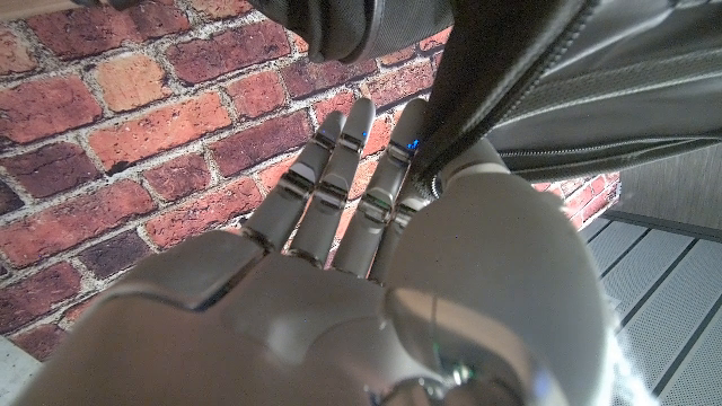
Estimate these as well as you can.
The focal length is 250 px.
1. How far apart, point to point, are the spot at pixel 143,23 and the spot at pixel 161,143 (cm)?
16 cm.
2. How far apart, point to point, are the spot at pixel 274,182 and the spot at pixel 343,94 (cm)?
21 cm.
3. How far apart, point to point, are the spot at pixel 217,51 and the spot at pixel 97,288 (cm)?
41 cm.
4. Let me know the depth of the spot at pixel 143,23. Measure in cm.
36 cm.
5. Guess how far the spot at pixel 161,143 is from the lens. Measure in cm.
40 cm.
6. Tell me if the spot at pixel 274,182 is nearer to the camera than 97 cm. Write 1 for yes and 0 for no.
1
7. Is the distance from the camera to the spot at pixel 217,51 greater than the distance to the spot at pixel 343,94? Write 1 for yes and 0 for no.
0
